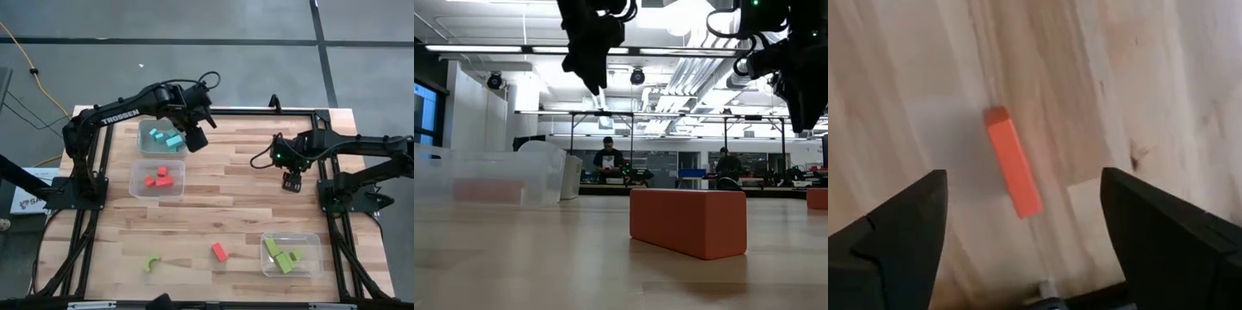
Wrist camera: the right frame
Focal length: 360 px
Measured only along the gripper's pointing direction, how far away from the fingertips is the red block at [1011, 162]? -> about 8.7 centimeters
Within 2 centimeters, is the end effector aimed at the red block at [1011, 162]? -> no
